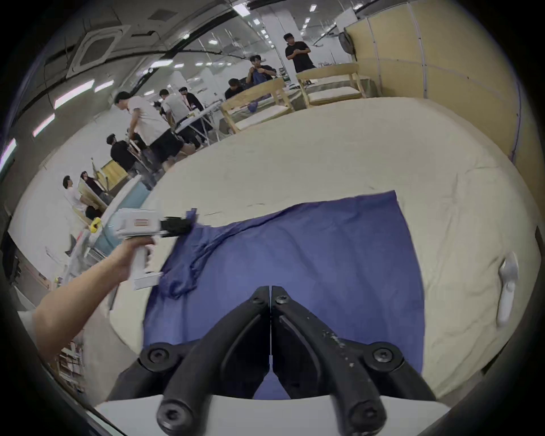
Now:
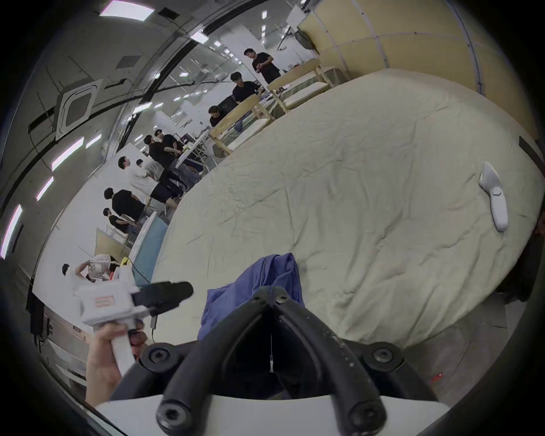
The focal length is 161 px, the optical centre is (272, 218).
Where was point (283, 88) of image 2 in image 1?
[311, 82]
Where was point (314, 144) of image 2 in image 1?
[340, 153]
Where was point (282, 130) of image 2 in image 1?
[302, 125]
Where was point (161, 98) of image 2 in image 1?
[184, 59]
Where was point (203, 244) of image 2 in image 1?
hidden
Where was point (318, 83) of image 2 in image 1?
[349, 88]
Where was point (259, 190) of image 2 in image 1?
[260, 189]
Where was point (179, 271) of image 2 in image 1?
hidden
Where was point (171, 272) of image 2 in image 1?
hidden
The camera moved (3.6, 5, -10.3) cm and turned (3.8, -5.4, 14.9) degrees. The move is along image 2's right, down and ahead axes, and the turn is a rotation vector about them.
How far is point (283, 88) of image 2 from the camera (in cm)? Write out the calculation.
In image 1: (311, 82)
Lens distortion: too large to triangulate
Depth ≈ 164.0 cm
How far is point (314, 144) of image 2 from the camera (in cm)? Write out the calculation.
In image 1: (340, 153)
Lens distortion: too large to triangulate
Depth ≈ 50.5 cm
